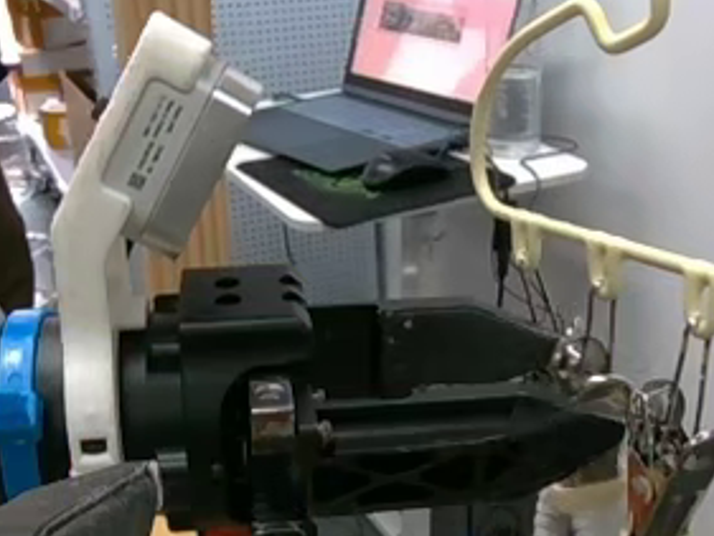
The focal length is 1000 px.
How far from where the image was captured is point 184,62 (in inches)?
7.59

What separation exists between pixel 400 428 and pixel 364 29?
1.37 meters

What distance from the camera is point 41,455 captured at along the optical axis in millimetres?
208

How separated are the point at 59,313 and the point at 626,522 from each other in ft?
0.44

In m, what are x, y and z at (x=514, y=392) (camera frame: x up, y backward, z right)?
(-0.027, -0.209, 0.033)

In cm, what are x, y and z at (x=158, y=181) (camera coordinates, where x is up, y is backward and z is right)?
(1.6, -19.8, -3.8)

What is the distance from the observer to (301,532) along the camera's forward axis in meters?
0.21

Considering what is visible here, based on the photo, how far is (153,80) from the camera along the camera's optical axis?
0.19 meters

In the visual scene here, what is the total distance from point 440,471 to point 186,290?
0.07 meters

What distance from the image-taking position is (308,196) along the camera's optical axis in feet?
3.72

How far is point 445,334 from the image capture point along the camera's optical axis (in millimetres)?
243

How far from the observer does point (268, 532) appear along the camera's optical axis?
8.14 inches

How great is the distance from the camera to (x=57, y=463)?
209 mm

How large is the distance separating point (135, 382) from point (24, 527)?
0.13 metres

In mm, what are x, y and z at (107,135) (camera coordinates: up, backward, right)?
(24, -196, -47)

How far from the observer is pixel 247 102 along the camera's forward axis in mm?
201
